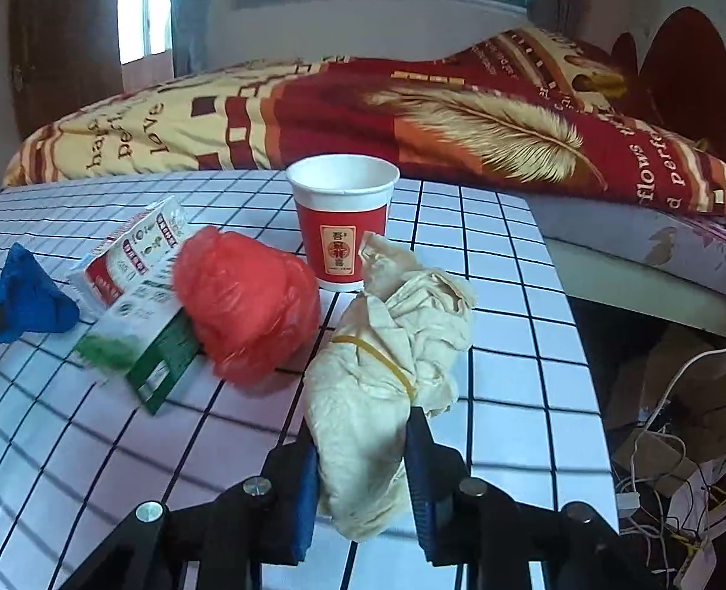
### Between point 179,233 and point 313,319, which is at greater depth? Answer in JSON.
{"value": "point 179,233"}

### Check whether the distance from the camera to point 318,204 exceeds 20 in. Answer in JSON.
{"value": false}

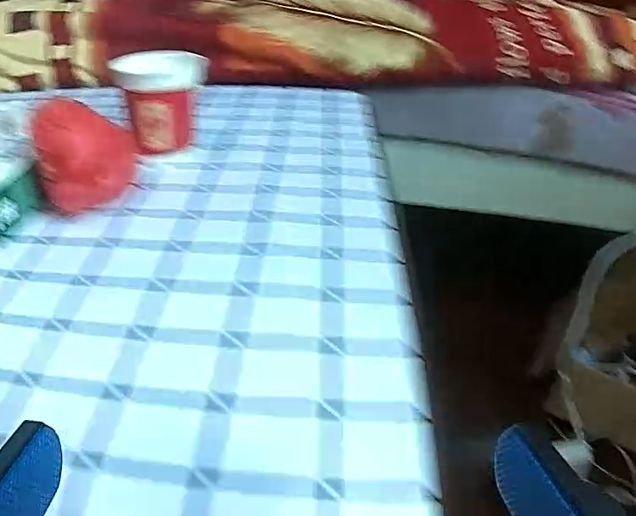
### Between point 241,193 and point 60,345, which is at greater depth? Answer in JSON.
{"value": "point 241,193"}

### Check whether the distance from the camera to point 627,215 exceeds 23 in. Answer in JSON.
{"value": true}

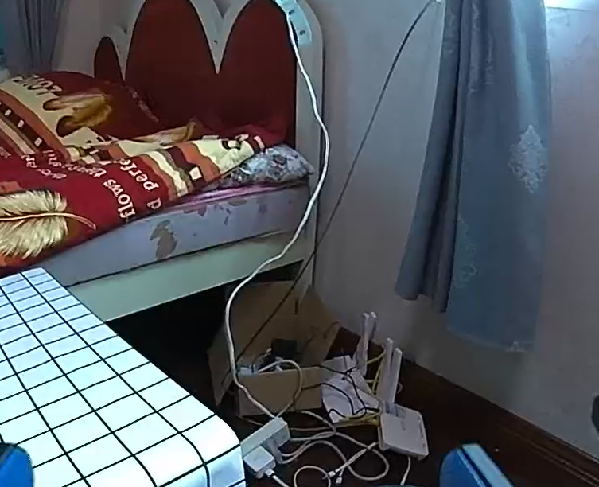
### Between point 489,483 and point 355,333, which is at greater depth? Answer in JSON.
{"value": "point 355,333"}

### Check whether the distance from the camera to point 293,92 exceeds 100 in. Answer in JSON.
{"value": false}

